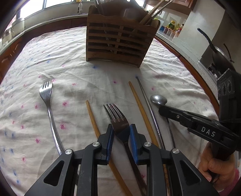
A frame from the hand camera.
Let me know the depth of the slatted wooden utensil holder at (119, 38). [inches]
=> 6.8 in
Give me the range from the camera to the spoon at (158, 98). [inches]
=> 7.3 in
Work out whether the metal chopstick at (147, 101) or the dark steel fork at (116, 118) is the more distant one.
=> the metal chopstick
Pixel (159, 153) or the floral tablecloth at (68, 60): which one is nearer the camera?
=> pixel (159, 153)
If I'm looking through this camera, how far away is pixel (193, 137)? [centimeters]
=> 15.6 cm
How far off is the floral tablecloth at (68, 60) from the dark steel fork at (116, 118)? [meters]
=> 0.198 m
